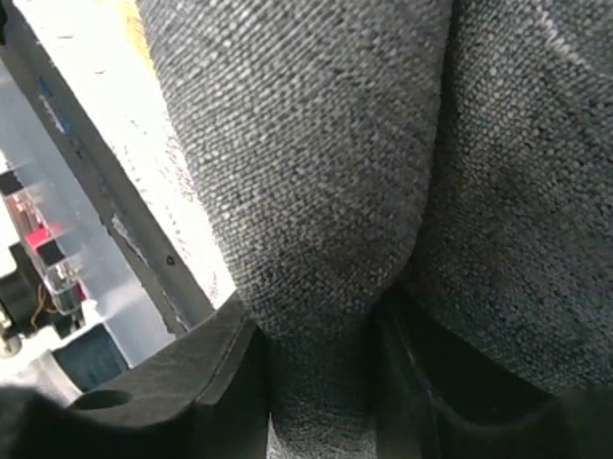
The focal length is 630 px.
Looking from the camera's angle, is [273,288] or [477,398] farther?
[273,288]

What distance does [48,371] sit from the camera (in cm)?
113.9

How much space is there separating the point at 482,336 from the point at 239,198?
0.057 metres

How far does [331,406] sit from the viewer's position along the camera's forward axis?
12.1cm

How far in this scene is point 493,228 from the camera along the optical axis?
10.4 cm

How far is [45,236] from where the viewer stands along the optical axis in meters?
0.836

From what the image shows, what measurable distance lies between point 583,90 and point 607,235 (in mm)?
21

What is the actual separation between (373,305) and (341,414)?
0.026 m

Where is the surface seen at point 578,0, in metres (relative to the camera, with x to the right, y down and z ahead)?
(0.032, -0.027, 0.073)

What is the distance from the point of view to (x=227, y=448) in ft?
0.244

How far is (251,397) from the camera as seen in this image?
0.312 feet

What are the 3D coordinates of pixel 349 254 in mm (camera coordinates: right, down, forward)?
(7, 4, 99)

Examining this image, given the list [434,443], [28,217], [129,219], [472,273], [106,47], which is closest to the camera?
[434,443]

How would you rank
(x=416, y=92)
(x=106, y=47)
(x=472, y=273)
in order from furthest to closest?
(x=106, y=47) > (x=472, y=273) > (x=416, y=92)

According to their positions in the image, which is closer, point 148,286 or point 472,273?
point 472,273

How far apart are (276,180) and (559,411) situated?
6.1 centimetres

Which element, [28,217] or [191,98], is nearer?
[191,98]

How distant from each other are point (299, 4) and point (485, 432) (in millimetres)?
55

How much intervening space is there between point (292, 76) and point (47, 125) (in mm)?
393

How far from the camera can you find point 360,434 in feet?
0.420

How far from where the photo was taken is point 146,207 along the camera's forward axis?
0.314m

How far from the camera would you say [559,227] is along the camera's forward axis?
9.2 cm

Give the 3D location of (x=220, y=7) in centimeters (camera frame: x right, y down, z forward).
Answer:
(-1.1, -2.8, 7.9)
